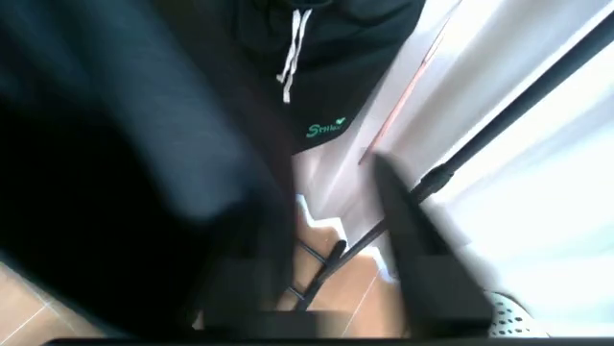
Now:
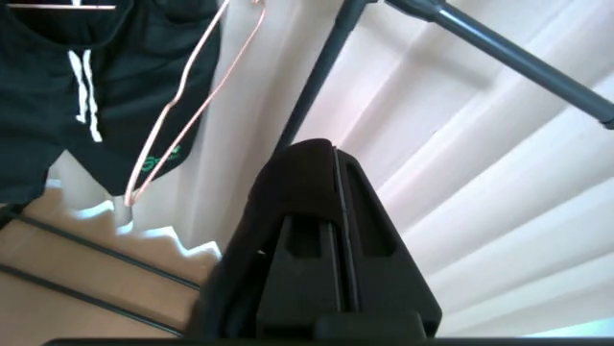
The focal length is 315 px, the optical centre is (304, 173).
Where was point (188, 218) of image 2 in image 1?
[325, 190]
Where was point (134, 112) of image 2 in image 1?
[321, 79]
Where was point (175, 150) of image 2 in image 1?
[339, 121]
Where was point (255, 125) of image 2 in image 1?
[424, 107]
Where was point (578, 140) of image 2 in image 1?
out of view
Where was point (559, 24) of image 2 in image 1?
out of view
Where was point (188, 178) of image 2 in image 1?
[337, 152]
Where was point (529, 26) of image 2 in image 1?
out of view
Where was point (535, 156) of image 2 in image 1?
out of view
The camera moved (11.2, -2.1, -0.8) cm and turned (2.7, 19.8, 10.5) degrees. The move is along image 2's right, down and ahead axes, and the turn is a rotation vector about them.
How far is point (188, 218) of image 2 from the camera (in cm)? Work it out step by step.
In image 1: (325, 190)
Lens distortion: small
Corrected for the turn = (325, 190) rotated by (-2.7, -19.8, -10.5) degrees = (219, 212)
Disparity in x = 219 - 188 = 31 px
Pixels from centre = 219 - 304 = -85 px
Depth = (focal length × move right - pixels from centre × move ahead) / disparity = (315 × 11.2 - (-85) × (-0.8)) / 31 = (3528 - 68) / 31 = 3460 / 31 = 111.6 cm
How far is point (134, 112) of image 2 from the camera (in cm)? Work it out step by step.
In image 1: (321, 79)
Lens distortion: small
Corrected for the turn = (321, 79) rotated by (-2.7, -19.8, -10.5) degrees = (193, 99)
Disparity in x = 193 - 134 = 59 px
Pixels from centre = 193 - 304 = -111 px
Depth = (focal length × move right - pixels from centre × move ahead) / disparity = (315 × 11.2 - (-111) × (-0.8)) / 59 = (3528 - 88.8) / 59 = 3439.2 / 59 = 58.3 cm
